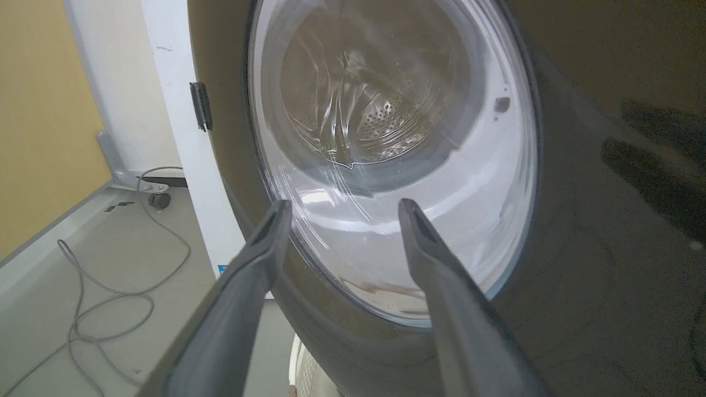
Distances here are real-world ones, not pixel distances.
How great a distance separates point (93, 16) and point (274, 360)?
1037 mm

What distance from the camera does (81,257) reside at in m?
0.735

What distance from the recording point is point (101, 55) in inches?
30.54

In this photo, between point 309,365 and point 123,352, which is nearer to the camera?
point 309,365

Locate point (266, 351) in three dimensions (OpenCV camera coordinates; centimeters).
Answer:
(-16.8, 32.5, 54.1)

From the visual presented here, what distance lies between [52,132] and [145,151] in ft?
0.878

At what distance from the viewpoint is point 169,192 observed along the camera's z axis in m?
0.991

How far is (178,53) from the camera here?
34.0 cm

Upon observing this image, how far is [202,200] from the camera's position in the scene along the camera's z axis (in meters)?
0.464

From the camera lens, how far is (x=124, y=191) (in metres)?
0.977

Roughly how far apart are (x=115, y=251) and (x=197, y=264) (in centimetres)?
26.8

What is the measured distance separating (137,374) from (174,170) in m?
0.706

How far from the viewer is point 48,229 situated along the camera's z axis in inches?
28.34

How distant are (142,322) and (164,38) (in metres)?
0.594

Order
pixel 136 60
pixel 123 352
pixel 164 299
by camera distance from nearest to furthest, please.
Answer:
pixel 123 352 → pixel 164 299 → pixel 136 60

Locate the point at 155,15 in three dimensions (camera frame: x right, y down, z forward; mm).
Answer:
(-237, -218, 317)

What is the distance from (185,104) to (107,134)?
0.768m

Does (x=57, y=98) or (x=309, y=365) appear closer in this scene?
(x=309, y=365)

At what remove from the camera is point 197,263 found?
0.732 m

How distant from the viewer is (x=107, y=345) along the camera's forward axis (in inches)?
21.04

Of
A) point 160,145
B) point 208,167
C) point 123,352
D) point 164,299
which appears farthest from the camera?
point 160,145

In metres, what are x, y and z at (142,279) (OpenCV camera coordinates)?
(-0.534, 0.228, 0.681)

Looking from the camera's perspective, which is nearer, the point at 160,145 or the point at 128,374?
the point at 128,374
